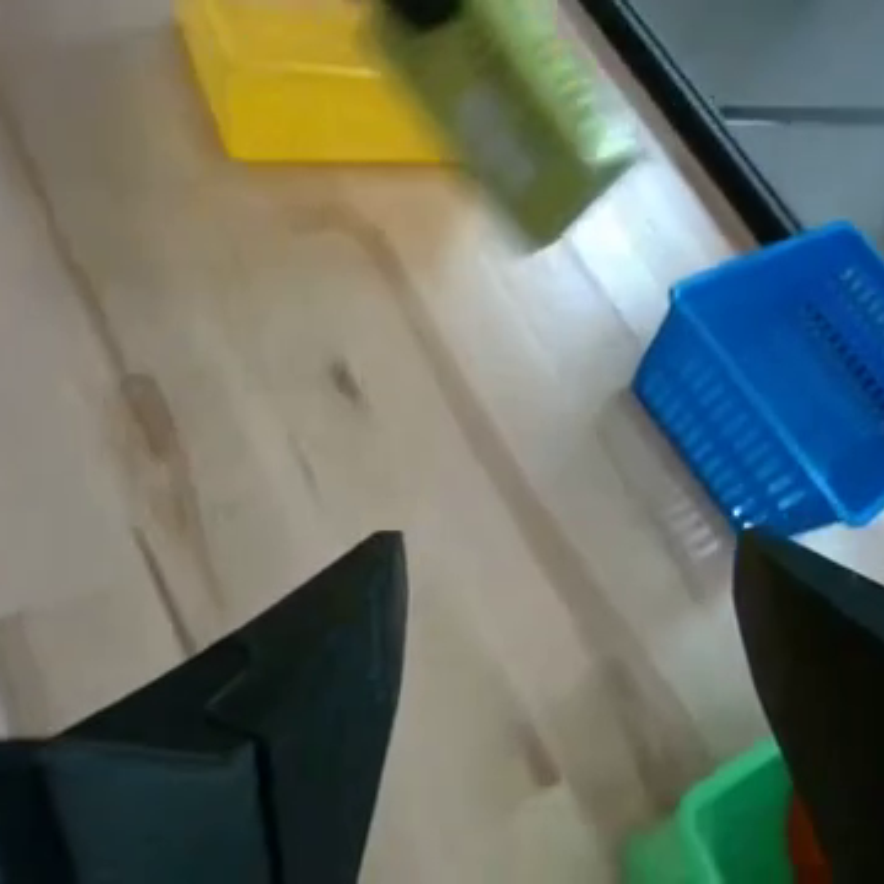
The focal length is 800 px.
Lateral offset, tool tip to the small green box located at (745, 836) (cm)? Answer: right by 6.6 centimetres
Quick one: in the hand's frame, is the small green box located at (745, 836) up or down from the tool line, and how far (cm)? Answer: down by 16.1 centimetres
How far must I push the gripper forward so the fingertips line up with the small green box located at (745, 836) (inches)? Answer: 4.1 inches
